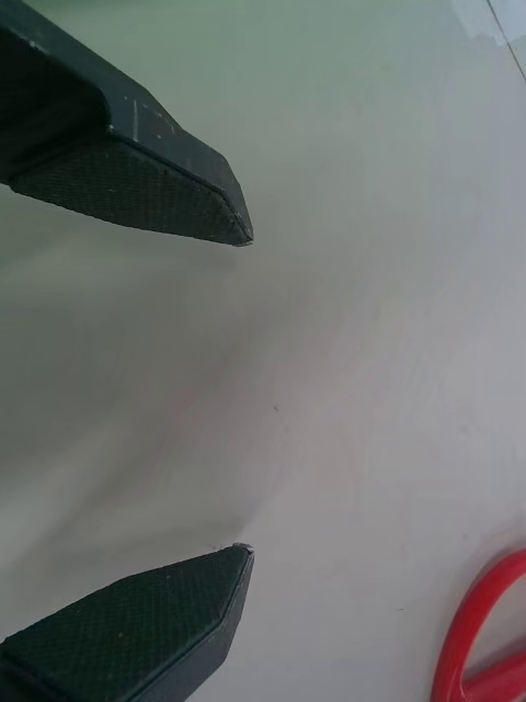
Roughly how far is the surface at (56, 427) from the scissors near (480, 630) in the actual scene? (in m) 0.146
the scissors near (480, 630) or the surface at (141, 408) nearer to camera surface at (141, 408)
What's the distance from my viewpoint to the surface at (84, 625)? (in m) 0.069
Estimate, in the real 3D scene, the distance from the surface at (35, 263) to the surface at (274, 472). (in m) 0.077
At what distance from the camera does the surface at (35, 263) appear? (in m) 0.090
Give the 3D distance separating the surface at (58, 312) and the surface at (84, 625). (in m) 0.060
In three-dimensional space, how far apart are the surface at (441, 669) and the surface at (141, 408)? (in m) 0.131
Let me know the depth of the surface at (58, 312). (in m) 0.093
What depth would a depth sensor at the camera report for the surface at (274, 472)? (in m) 0.117
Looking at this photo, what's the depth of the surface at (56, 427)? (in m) 0.095
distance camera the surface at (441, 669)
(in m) 0.139
